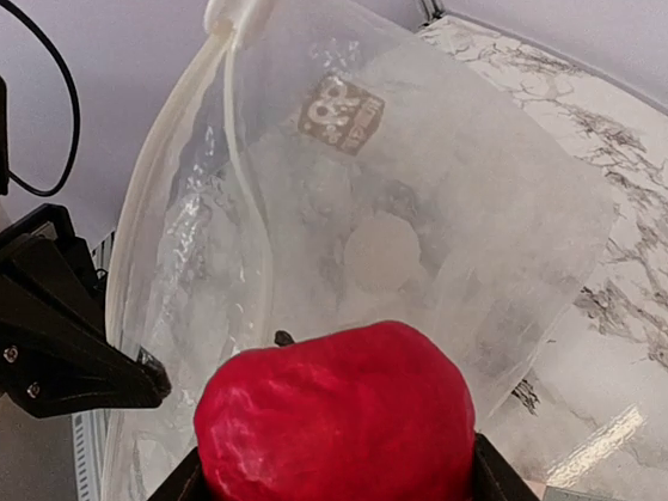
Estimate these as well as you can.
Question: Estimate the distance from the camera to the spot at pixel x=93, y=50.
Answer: Roughly 20.3 inches

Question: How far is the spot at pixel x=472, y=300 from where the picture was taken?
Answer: Roughly 13.3 inches

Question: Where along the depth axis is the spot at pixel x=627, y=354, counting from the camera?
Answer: Roughly 9.8 inches

